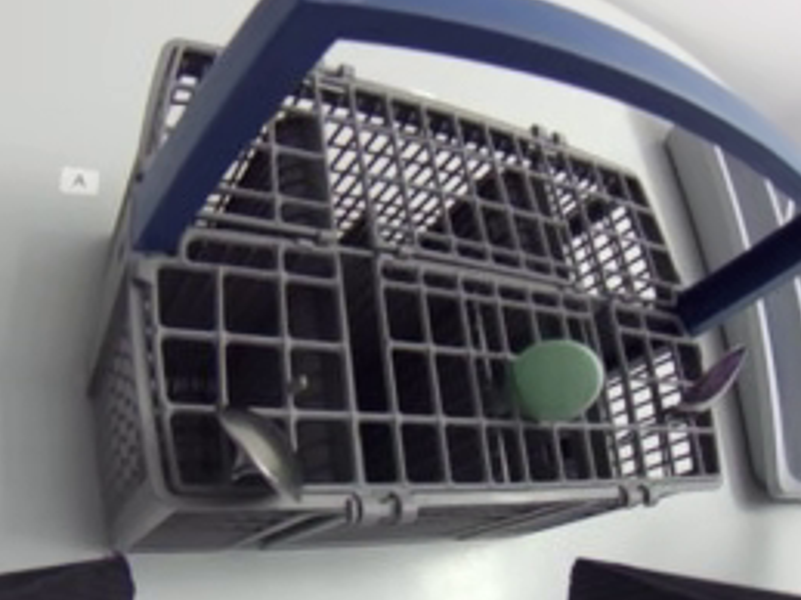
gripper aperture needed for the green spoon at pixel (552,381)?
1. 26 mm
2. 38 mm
1
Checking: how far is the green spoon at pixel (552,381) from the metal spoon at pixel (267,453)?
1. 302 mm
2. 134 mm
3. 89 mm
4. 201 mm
3
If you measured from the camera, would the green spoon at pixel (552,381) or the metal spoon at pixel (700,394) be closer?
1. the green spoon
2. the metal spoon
1
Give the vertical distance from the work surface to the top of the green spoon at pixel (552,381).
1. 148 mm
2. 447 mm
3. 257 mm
1
